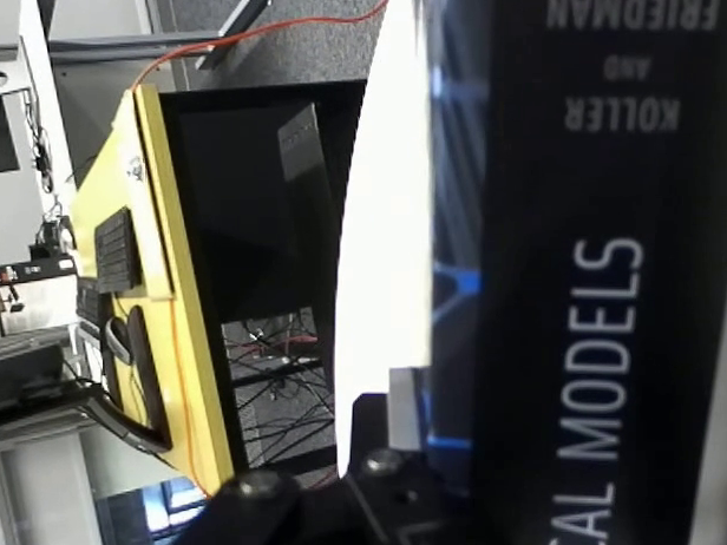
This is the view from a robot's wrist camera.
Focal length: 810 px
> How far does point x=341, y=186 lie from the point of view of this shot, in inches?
51.9 in
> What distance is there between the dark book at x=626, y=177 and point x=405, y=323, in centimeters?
41.8 cm
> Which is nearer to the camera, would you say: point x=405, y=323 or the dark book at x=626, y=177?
the dark book at x=626, y=177
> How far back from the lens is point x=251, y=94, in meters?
1.235 m
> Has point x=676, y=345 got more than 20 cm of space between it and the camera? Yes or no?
no
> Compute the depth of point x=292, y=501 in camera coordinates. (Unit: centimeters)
11.6 cm
